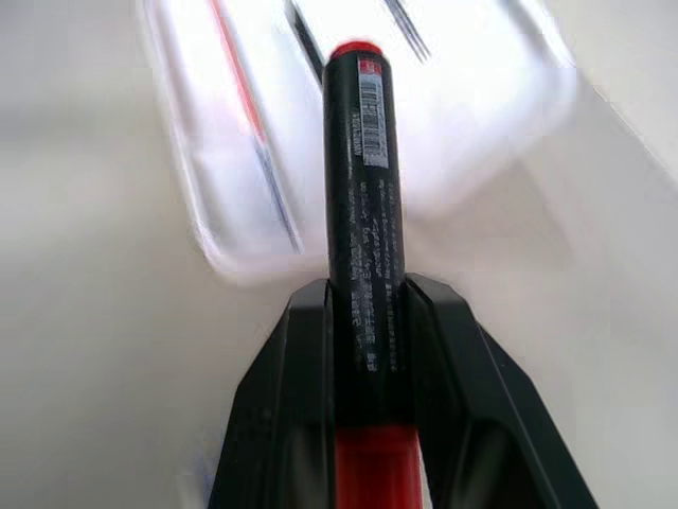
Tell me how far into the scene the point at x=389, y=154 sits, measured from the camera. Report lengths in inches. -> 3.8 inches
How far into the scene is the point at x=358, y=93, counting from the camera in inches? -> 3.8 inches
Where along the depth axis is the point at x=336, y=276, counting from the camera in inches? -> 3.5 inches
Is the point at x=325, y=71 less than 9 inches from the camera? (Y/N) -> Y
